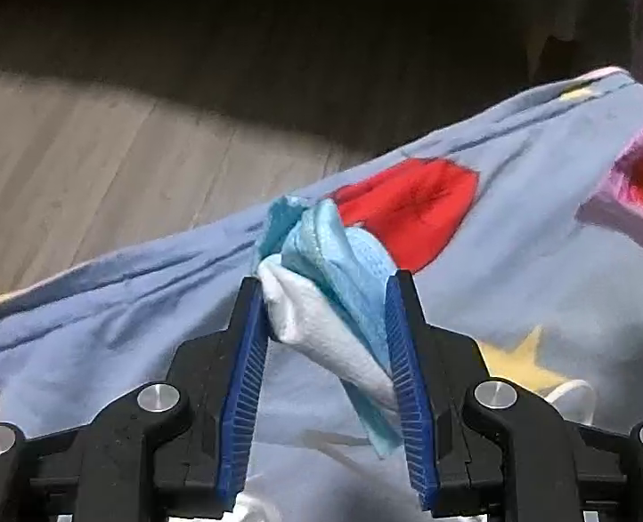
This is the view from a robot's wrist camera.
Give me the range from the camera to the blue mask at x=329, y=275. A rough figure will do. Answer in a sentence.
Looking through the camera, the blue mask at x=329, y=275 is about 5 inches away.
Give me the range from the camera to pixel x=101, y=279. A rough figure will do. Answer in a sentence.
Looking through the camera, pixel x=101, y=279 is about 10 inches away.
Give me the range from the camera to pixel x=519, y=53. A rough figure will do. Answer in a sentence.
Looking through the camera, pixel x=519, y=53 is about 27 inches away.
